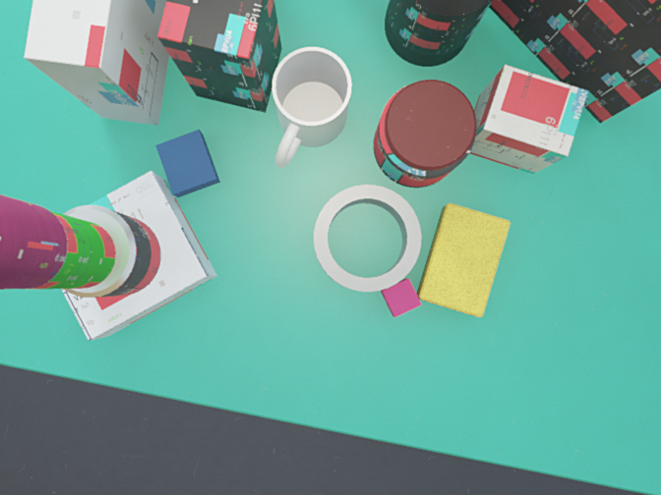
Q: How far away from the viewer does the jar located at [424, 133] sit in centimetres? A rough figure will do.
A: 70 cm
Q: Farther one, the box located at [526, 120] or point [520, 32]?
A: point [520, 32]
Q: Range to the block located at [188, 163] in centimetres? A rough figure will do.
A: 78 cm
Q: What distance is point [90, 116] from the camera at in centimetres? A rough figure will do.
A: 81 cm
